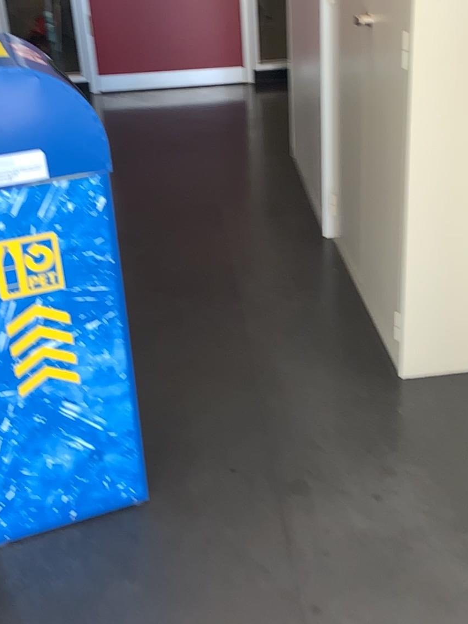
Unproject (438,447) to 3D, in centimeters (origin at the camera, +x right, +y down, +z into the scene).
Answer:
(54, 35, 230)

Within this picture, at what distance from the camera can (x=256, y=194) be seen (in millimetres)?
3896

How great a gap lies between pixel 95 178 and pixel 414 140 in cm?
89

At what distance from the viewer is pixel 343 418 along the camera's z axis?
2448 millimetres

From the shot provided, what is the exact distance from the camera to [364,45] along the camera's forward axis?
258cm

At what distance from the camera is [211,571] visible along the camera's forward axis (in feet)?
6.52

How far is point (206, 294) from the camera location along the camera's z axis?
3.09m

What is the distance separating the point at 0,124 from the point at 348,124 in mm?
1557

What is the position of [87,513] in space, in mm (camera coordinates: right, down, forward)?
(-347, 476, 2147)

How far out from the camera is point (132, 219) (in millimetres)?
3726

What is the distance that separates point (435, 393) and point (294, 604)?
865 millimetres

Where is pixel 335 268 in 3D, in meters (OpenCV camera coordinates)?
(0.37, -0.16, 3.22)

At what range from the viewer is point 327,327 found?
9.40 ft

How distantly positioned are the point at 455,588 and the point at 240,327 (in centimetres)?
122

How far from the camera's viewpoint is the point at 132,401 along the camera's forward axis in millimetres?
2330

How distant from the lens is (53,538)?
2.11 meters
